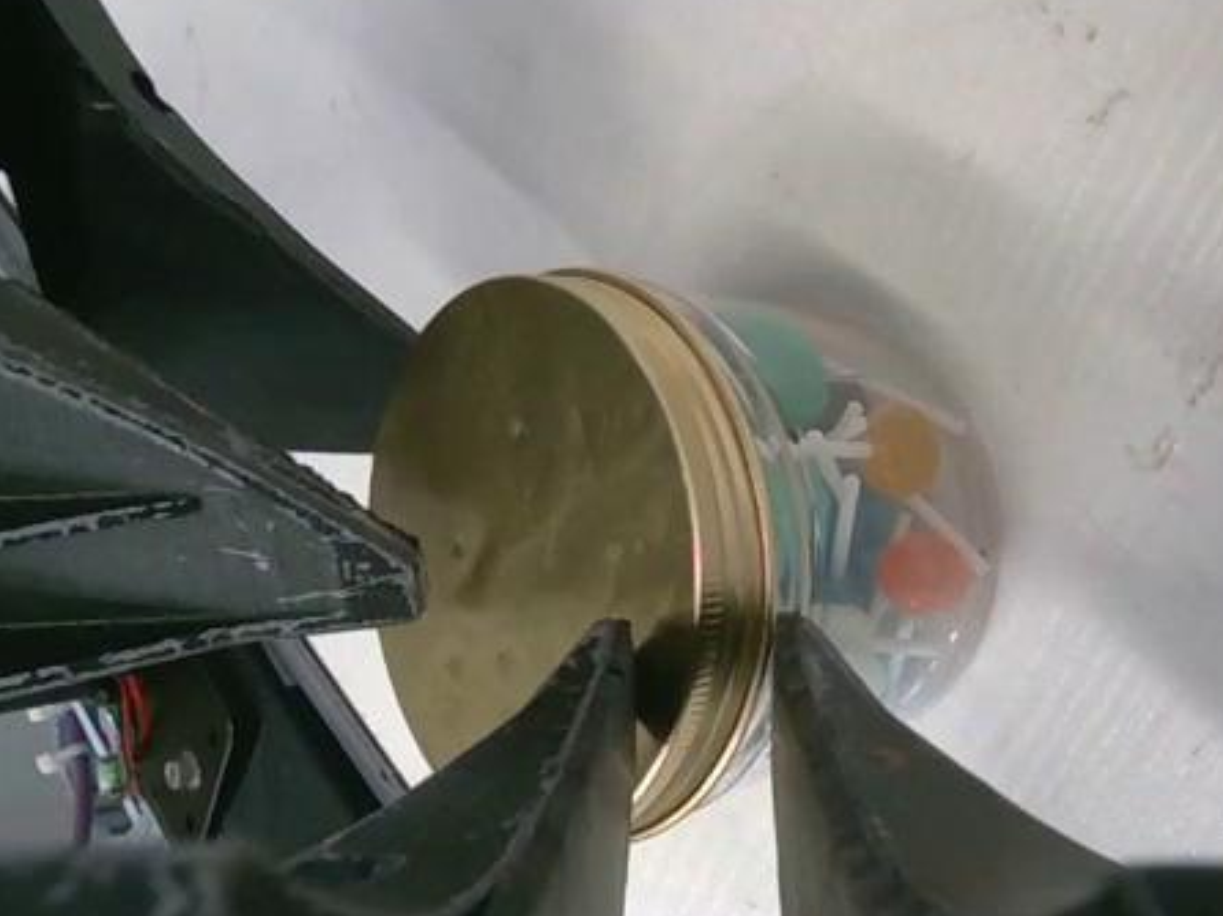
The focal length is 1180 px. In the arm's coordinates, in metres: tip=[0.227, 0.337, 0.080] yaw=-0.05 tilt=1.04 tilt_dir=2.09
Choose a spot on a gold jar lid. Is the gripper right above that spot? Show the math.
Gold jar lid: at (571, 489)
Where the gripper would land: (700, 632)
Offset right in the image ≈ -0.022 m
Offset up in the image ≈ 0.017 m
Image right, in the arm's axes = (cos(yaw), sin(yaw)) = (cos(-0.05), sin(-0.05)) = (0.999, -0.050)
Image up, in the arm's axes = (-sin(yaw), cos(yaw)) = (0.050, 0.999)
Move = offset right × image right + offset up × image up = -0.022 × (0.999, -0.050) + 0.017 × (0.050, 0.999) = (-0.021, 0.018) m
Target = tip + move = (0.227, 0.337) + (-0.021, 0.018) = (0.206, 0.355) m
Length of the move = √((-0.021)² + 0.018²) = 0.028 m
Lined up (within 0.02 m)? 0.028 ≥ 0.02, so no
